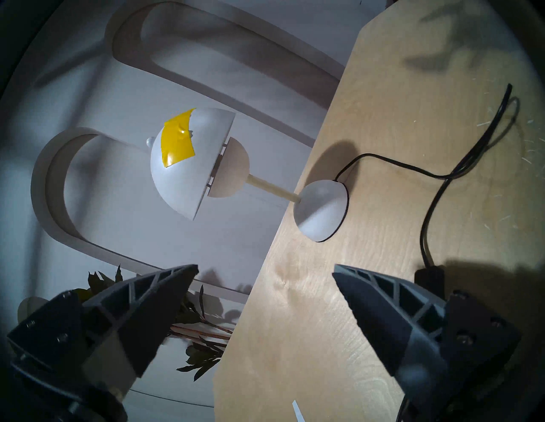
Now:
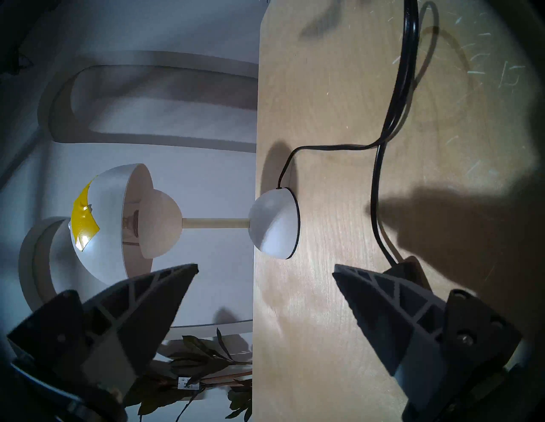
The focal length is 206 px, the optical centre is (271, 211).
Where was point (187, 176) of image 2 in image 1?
hidden
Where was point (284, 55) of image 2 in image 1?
[380, 69]
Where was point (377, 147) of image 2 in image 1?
[445, 180]
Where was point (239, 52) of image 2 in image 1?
[318, 40]
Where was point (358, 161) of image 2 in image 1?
[425, 184]
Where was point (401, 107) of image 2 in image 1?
[473, 159]
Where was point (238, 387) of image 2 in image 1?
[199, 345]
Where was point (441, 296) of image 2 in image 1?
hidden
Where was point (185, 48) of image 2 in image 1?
[269, 17]
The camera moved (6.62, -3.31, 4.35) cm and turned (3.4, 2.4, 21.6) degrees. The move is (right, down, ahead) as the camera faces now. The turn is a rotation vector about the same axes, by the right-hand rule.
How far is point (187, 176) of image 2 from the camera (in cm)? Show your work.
Same point in image 1: hidden, so can't triangulate
Depth ≈ 155.8 cm
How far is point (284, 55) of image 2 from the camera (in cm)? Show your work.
Same point in image 1: (380, 69)
Lens distortion: too large to triangulate
Depth ≈ 37.7 cm
